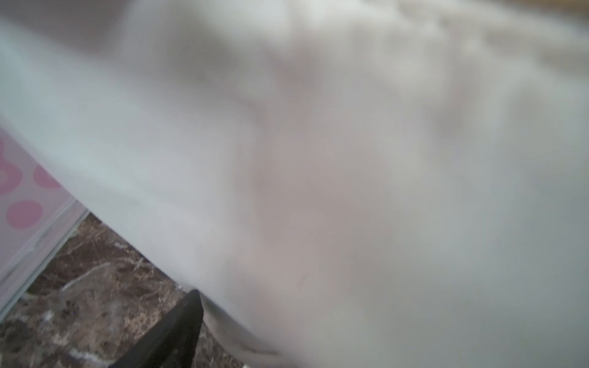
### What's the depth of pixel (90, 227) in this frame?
24.5 cm

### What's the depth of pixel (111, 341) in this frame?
19.2 cm

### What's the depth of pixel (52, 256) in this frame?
22.4 cm

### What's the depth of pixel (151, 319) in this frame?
20.4 cm

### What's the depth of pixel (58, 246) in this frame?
23.1 cm

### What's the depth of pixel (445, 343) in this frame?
9.5 cm

